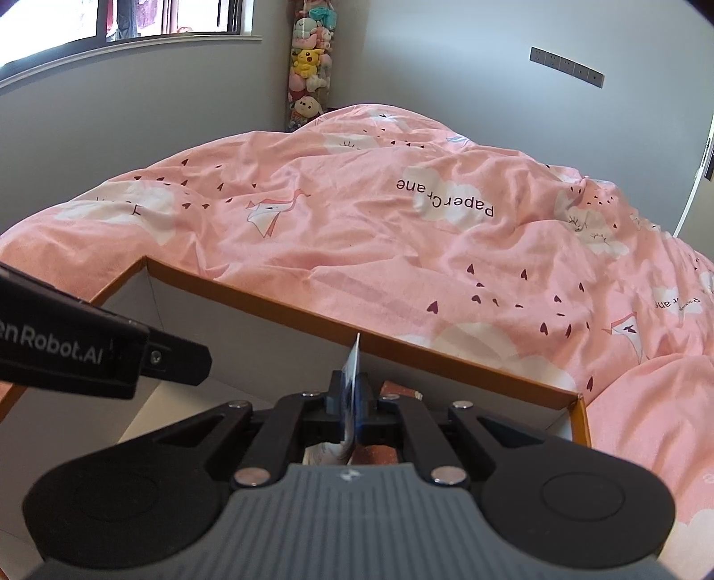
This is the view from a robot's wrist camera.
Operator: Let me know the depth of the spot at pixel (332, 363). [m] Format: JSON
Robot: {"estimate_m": 0.193}
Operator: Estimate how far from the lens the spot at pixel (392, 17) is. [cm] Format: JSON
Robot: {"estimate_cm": 142.7}
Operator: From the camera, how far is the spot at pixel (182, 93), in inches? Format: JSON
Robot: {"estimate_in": 47.7}
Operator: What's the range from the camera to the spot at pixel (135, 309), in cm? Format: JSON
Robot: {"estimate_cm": 19.5}
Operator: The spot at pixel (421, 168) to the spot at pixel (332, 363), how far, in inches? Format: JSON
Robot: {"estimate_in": 17.6}
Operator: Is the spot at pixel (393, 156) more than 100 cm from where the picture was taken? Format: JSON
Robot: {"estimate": false}
